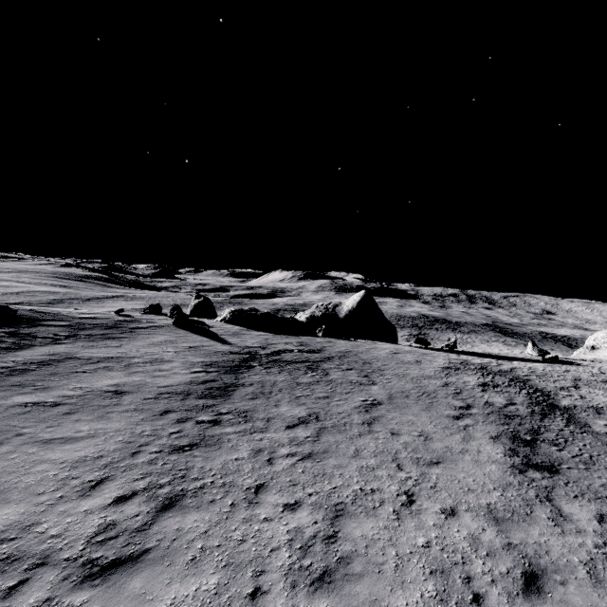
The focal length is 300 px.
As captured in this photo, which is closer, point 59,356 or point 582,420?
point 582,420

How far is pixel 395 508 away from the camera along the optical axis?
7.85 metres

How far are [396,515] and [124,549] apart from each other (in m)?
6.14

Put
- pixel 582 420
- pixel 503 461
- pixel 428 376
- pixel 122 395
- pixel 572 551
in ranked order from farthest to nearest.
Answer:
pixel 428 376, pixel 582 420, pixel 122 395, pixel 503 461, pixel 572 551

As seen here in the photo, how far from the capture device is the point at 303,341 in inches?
1057

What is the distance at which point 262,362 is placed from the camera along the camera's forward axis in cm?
1961

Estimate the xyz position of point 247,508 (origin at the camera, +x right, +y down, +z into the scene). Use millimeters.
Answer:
(-1384, 5035, 7441)

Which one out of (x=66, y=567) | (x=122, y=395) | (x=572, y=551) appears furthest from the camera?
(x=122, y=395)

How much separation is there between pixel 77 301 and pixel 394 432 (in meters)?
80.4

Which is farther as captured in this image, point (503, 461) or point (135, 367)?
point (135, 367)

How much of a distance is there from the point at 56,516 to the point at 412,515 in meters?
8.32

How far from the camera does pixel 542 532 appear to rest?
7.44 metres

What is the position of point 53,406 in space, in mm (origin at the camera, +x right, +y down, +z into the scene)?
(-9643, 3971, 11711)

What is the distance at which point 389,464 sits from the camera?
982 centimetres

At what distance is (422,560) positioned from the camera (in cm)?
641

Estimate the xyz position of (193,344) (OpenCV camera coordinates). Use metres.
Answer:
(-7.98, 2.98, 21.92)

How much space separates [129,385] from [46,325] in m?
13.2

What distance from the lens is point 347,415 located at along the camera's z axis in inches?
519

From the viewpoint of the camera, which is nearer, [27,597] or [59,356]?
[27,597]

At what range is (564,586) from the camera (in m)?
6.06

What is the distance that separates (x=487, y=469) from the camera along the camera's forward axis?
32.7 feet

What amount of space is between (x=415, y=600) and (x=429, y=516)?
241cm

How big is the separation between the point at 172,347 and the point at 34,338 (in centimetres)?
822
